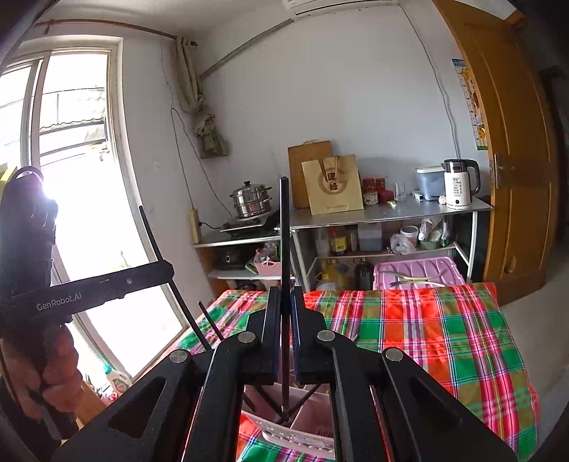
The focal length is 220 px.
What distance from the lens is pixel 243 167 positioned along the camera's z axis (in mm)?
1640

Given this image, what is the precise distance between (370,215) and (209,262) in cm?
115.7

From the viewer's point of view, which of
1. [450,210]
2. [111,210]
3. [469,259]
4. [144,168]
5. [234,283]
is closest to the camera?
[450,210]

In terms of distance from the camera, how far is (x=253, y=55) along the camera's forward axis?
4.105ft

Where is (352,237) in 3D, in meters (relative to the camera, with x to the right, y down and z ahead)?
(0.469, -0.006, 1.415)

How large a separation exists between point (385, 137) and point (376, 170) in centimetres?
23.6

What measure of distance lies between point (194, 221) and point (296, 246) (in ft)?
2.382

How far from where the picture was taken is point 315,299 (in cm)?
53.7

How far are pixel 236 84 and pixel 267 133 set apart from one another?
1.688ft

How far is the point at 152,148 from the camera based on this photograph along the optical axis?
3.745 ft

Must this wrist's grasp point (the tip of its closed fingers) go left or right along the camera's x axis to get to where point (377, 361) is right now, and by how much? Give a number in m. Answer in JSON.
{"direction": "right", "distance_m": 0.033}

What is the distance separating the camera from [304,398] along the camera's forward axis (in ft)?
0.627

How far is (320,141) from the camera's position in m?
1.372

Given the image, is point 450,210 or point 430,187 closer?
point 450,210

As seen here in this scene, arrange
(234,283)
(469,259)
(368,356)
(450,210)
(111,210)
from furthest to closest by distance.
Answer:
(234,283) → (111,210) → (469,259) → (450,210) → (368,356)

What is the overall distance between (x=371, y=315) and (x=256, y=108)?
1566mm

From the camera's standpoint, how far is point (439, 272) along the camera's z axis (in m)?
1.020

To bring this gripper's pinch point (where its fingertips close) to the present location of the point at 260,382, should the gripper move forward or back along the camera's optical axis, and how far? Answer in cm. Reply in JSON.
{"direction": "back", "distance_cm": 6.4}

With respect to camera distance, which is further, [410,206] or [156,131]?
[156,131]

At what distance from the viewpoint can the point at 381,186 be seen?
4.246ft

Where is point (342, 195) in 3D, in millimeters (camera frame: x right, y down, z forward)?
(339, -242, 1202)

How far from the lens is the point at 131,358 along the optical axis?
1054 millimetres

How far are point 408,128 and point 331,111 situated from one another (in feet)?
1.734

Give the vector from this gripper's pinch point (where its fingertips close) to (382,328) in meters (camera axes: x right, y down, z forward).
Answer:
(0.204, 0.148, 0.259)

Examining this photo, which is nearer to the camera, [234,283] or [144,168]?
[144,168]

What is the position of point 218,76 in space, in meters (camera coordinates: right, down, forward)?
(-0.540, -1.353, 1.400)

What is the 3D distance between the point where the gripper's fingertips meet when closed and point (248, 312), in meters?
0.465
